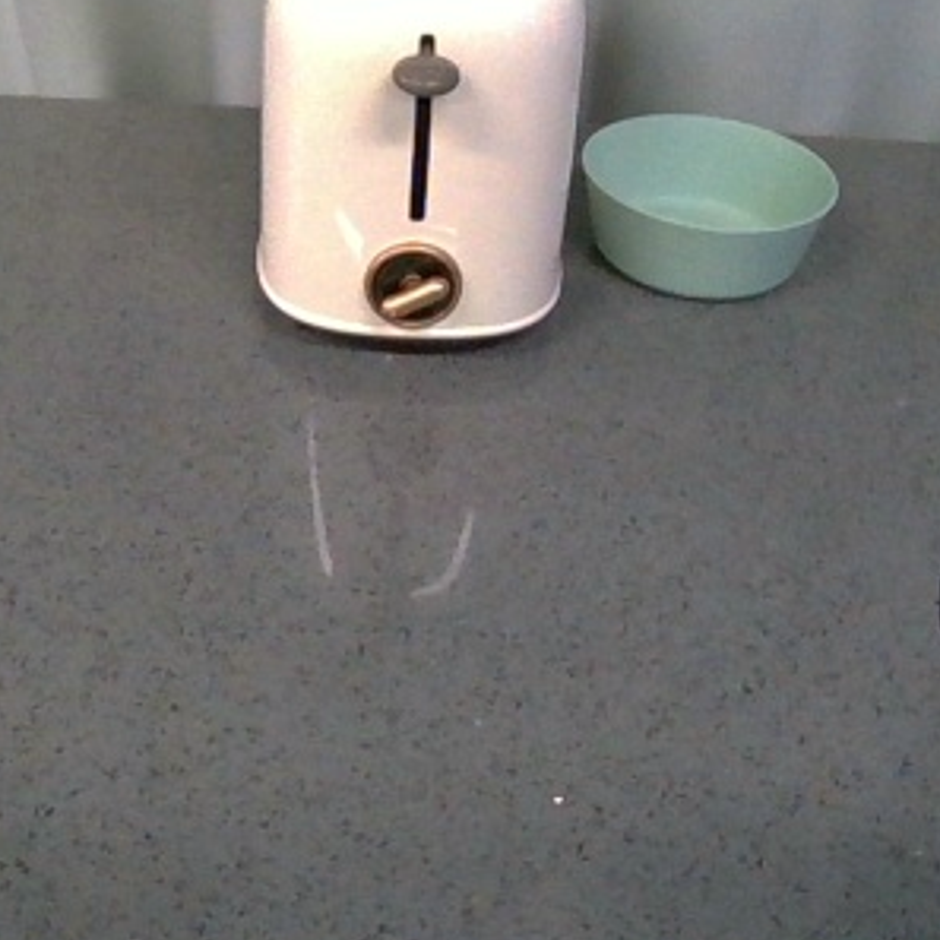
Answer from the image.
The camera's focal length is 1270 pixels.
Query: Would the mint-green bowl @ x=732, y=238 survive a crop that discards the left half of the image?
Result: yes
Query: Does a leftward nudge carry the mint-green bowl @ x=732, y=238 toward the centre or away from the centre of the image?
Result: toward the centre
